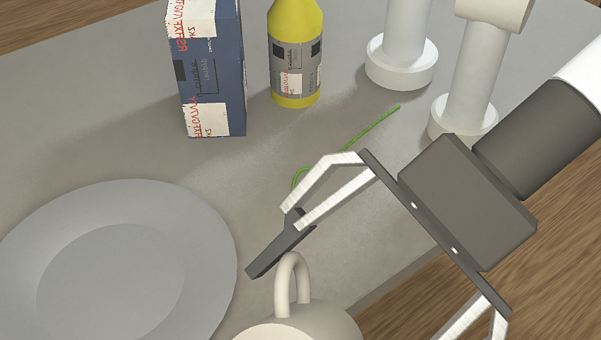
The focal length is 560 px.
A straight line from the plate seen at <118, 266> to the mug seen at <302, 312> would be 23 cm long.
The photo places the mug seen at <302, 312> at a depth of 35 cm.
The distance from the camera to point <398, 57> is 67 cm.
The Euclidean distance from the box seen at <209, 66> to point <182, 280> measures 21 cm.
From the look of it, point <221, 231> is 52 cm from the camera.
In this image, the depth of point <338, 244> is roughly 53 cm.
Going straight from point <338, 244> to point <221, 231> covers 11 cm.
